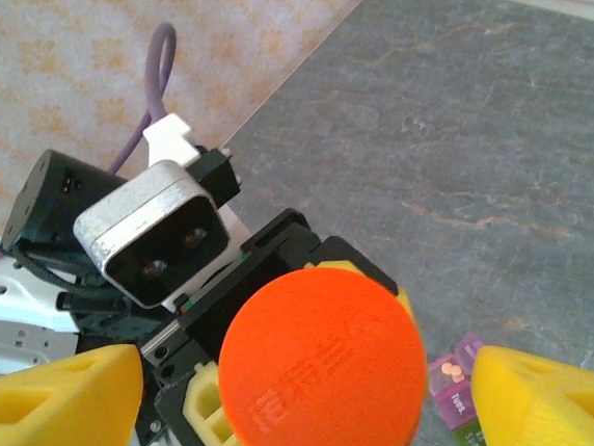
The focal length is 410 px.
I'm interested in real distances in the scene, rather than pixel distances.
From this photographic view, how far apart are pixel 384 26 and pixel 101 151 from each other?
528 millimetres

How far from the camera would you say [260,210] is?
2.050 ft

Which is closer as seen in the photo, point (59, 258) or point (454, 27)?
point (59, 258)

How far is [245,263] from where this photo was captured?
7.37 inches

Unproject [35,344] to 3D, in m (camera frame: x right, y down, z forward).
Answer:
(-0.293, 0.136, 0.462)

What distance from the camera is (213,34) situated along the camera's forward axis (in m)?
0.693

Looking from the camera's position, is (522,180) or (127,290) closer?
(127,290)

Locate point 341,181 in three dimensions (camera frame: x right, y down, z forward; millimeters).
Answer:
(62, -58, 566)

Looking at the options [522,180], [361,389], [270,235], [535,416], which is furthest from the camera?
[522,180]

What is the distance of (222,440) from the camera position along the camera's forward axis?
5.61 inches

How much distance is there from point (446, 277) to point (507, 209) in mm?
99

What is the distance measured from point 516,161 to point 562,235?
9.9 centimetres

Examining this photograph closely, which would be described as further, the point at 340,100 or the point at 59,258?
the point at 340,100

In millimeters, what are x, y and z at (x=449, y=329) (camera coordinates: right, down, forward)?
(156, 108, 413)

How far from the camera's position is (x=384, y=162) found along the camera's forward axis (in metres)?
0.542

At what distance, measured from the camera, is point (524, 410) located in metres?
0.073

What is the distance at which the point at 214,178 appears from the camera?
0.510ft

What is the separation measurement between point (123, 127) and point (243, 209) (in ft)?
0.880

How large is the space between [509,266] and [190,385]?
1.184 feet

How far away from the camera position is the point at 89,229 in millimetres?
131

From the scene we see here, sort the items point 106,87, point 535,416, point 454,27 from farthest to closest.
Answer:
point 106,87 > point 454,27 > point 535,416

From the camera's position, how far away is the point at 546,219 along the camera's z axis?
1.338 ft

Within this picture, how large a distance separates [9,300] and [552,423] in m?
0.322
